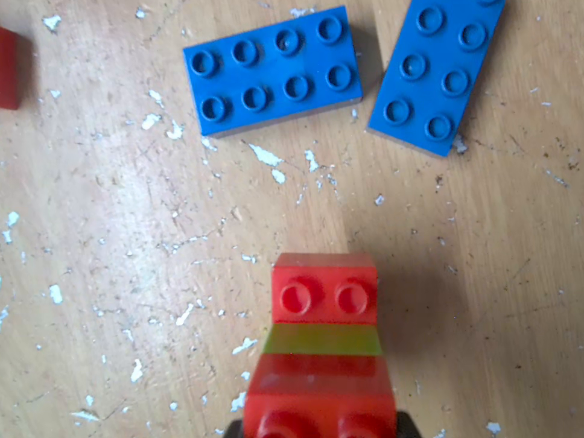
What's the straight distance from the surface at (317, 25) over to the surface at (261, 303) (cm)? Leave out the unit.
10.7
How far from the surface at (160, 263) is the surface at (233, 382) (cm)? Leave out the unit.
5.9
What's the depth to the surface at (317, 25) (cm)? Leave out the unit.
14.0
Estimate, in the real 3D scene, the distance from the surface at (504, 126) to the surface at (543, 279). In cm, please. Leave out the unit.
6.2
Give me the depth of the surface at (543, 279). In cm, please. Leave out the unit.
16.6
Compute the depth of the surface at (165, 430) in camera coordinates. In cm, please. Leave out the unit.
19.2
